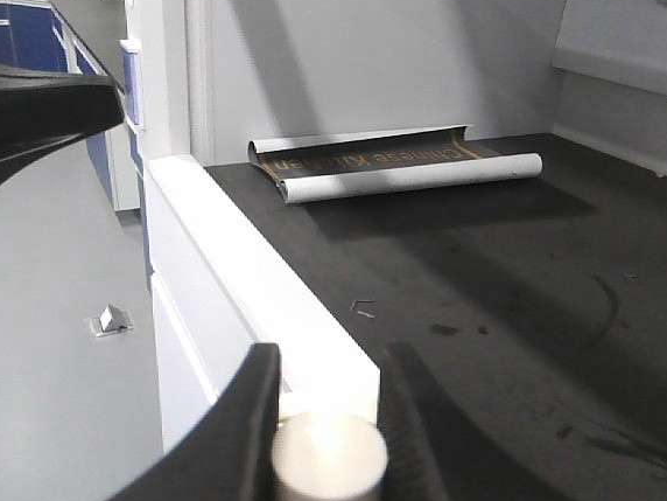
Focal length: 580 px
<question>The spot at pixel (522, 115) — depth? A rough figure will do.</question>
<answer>I'd say 114 centimetres.</answer>
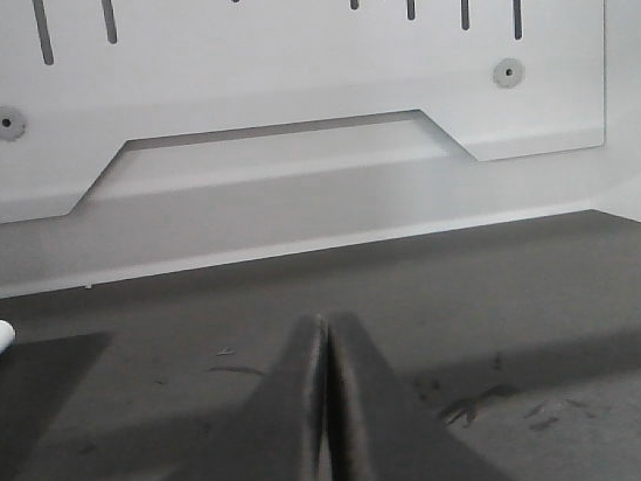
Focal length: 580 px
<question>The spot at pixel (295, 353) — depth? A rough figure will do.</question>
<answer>I'd say 10 centimetres.</answer>
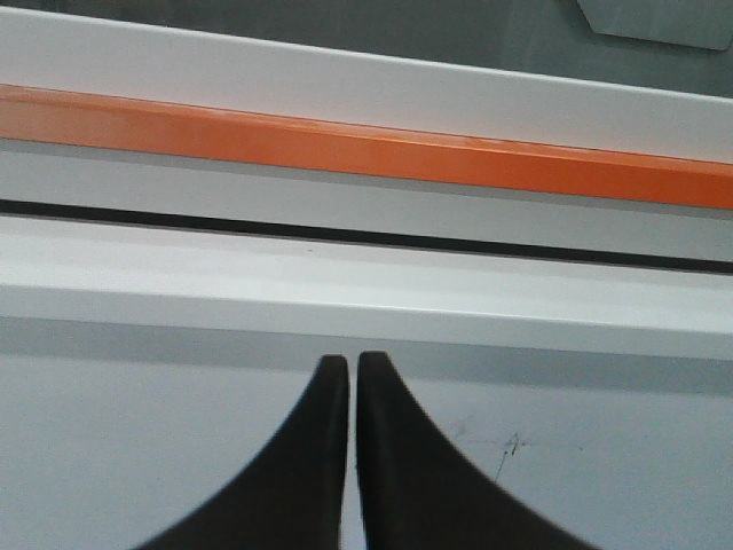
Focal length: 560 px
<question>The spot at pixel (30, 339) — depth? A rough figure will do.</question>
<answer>I'd say 29 centimetres.</answer>
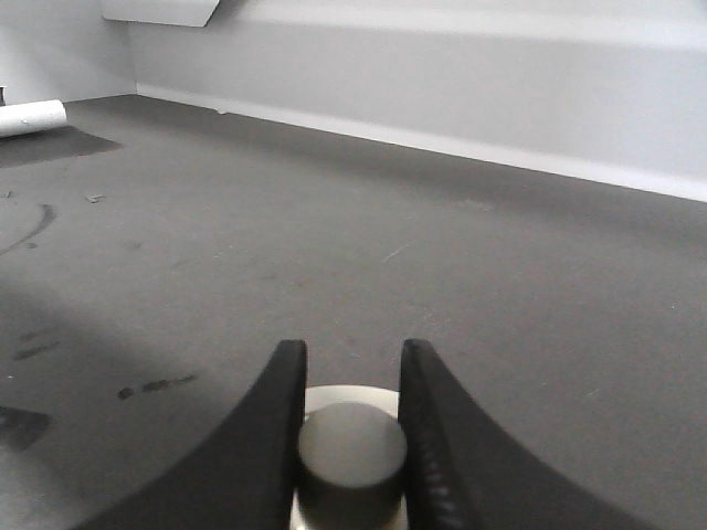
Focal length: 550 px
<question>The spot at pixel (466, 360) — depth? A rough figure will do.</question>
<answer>I'd say 31 centimetres.</answer>
